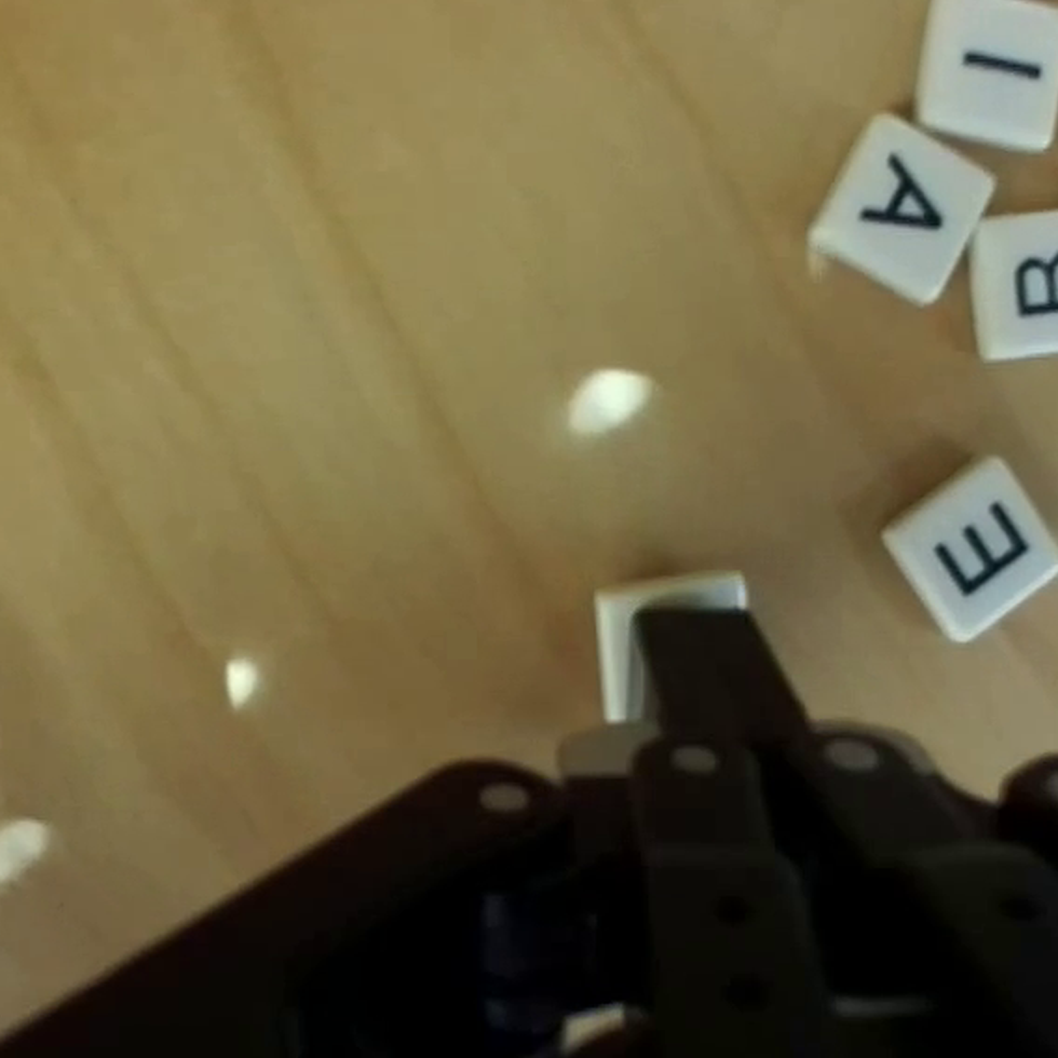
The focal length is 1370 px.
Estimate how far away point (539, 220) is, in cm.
17.5
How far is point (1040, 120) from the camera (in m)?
0.180
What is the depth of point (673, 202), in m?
0.177
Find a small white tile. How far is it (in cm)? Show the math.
Location: (973, 546)
Opposite edges: (917, 592), (1035, 507)
Apparent span = sqrt((1035 - 917)^2 + (592 - 507)^2) = 145 px
Real span ≈ 2.0 cm
Depth = focal length * real span / apparent span = 1370 * 2.0 / 145 = 18.9 cm
